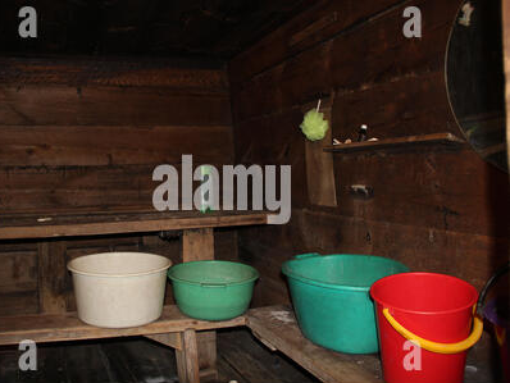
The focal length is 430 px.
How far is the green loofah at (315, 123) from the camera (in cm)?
222.3
